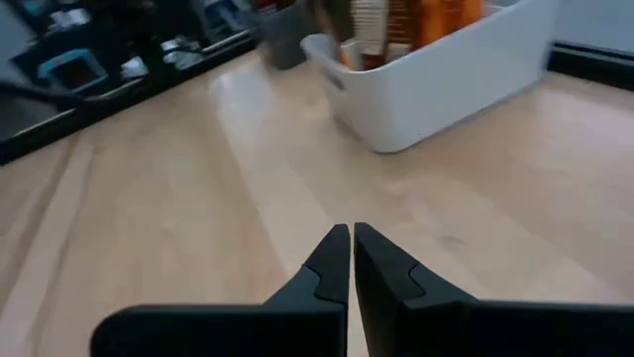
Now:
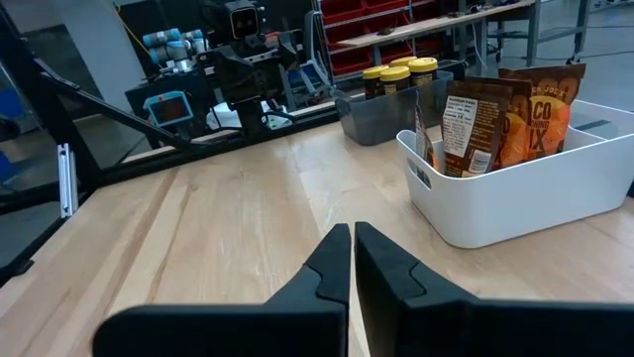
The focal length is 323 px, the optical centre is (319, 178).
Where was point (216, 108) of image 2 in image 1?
[129, 63]
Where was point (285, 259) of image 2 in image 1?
[205, 205]
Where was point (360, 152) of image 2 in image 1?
[280, 77]
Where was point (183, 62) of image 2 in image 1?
[76, 13]
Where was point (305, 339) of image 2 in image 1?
on the gripper
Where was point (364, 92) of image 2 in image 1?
[275, 8]
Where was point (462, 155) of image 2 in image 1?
[378, 52]
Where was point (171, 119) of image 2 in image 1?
[82, 84]
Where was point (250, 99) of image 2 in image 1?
[145, 38]
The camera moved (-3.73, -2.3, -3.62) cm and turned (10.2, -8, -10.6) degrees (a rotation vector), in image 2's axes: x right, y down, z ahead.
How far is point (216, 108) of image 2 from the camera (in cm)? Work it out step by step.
In image 1: (129, 63)
Lens distortion: small
Without the rotation = (129, 63) rotated by (-10.2, 8, 10.6) degrees = (209, 104)
Parallax in x = 209 − 216 = -7 px, too small to triangulate
Depth by eye ≈ 247.3 cm
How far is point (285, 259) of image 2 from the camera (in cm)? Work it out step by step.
In image 1: (205, 205)
Lens distortion: small
Without the rotation = (205, 205) rotated by (-10.2, 8, 10.6) degrees = (243, 245)
Parallax in x = 243 − 285 = -42 px
Pixels from centre = 243 − 319 = -76 px
Depth = (focal length × move right − pixels from centre × move ahead) / parallax = (323 × (-3.73) − (-76) × (-3.62)) / (-42) = (-1204.79 − 275.12) / (-42) = -1479.91 / (-42) = 35.2 cm
